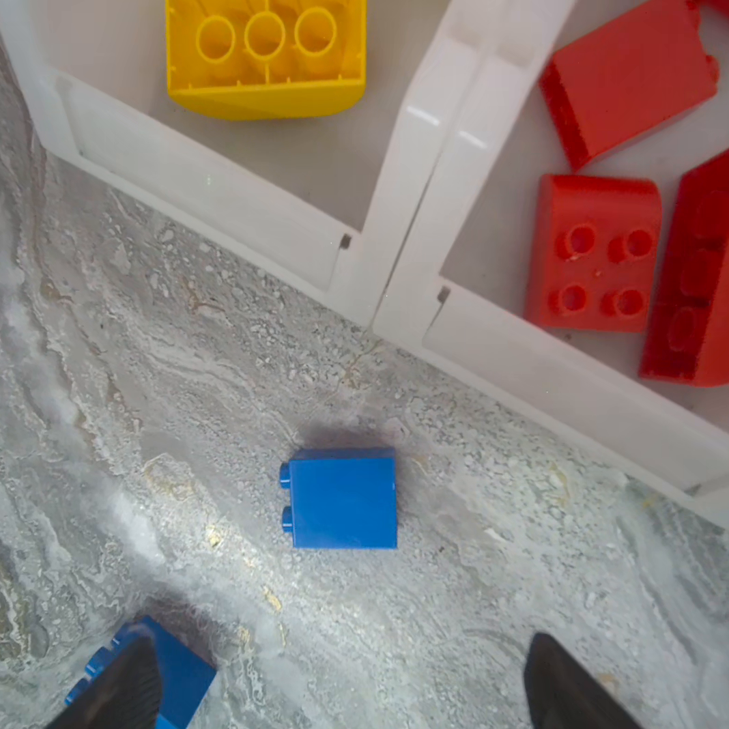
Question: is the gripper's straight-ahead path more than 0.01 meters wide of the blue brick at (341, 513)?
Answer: Yes.

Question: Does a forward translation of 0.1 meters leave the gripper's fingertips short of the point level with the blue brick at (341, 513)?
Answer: No.

